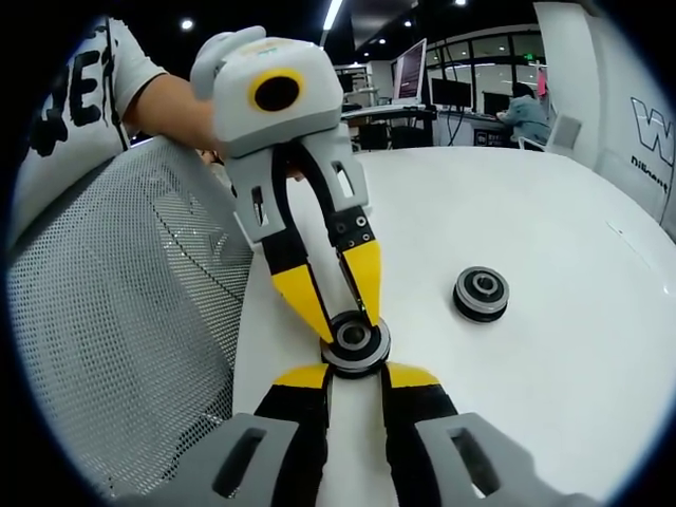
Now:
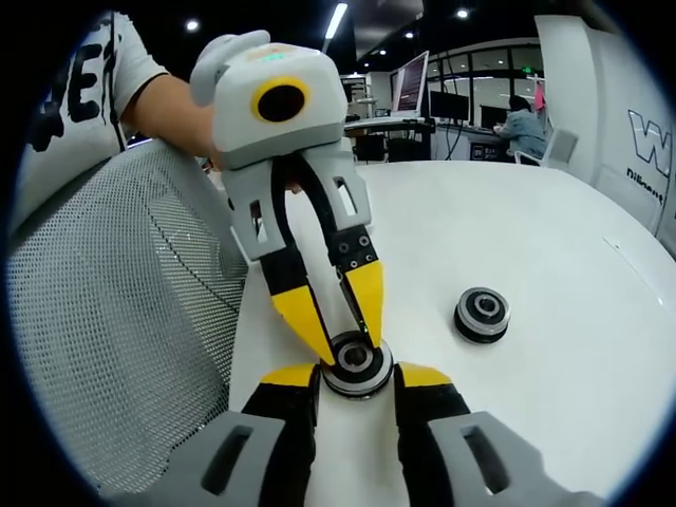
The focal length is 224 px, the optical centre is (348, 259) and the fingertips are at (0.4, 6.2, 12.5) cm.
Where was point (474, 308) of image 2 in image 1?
[473, 287]
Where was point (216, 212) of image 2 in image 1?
[219, 203]
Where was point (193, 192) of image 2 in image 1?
[197, 185]
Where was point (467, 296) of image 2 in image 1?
[465, 275]
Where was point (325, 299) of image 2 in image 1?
[327, 280]
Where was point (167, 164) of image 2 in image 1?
[170, 159]
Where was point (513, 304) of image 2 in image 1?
[513, 284]
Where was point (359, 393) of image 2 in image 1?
[356, 371]
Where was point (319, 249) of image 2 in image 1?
[320, 232]
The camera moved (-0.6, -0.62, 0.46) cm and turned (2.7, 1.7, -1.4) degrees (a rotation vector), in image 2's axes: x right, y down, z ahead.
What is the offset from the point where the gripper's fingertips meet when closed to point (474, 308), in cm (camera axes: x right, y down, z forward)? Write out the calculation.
In image 1: (473, 287)
Lens distortion: too large to triangulate
Depth by eye: about 13.2 cm
Right of the camera: about 8.5 cm
Down from the camera: about 3.3 cm
From the fingertips = (right, down, depth) - fingertips = (8.5, 3.3, 13.2) - (0.4, 6.2, 12.5) = (8.1, -2.9, 0.7) cm
If I closed now, would that point be between the fingertips? no
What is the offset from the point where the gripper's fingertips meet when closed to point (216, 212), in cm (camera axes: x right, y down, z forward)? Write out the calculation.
In image 1: (219, 203)
Lens distortion: too large to triangulate
Depth by eye: about 22.7 cm
Right of the camera: about -15.6 cm
Down from the camera: about -5.5 cm
From the fingertips = (right, down, depth) - fingertips = (-15.6, -5.5, 22.7) - (0.4, 6.2, 12.5) = (-16.0, -11.7, 10.2) cm
If I closed now, would that point be between the fingertips? no
